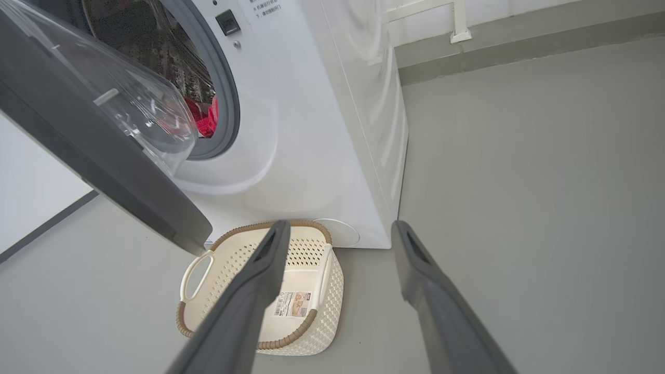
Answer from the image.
As far as I can tell, point <316, 345> is 38 centimeters from the camera.
From the camera, point <404, 357> is more distant than point <67, 123> by 23 centimeters.
How much farther point <205, 210> is than point <239, 93> from the camera: 25 centimeters.
